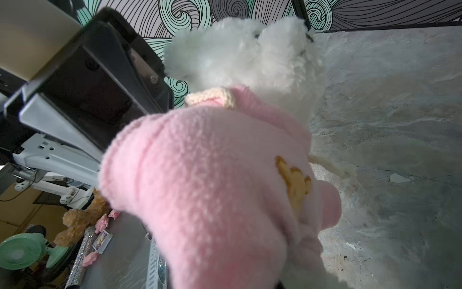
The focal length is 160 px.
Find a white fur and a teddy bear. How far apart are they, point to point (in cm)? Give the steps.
White fur: at (219, 55), depth ≈ 12.3 cm
Teddy bear: at (77, 219), depth ≈ 62.0 cm
Difference across the image ≈ 68.6 cm
Depth difference = 62.0 − 12.3 = 49.7 cm
Total distance = √(difference across the image² + depth difference²) = √(68.6² + 49.7²) = 84.7 cm
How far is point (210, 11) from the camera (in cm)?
57.5
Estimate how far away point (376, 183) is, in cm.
24.5
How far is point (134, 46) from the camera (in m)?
0.133
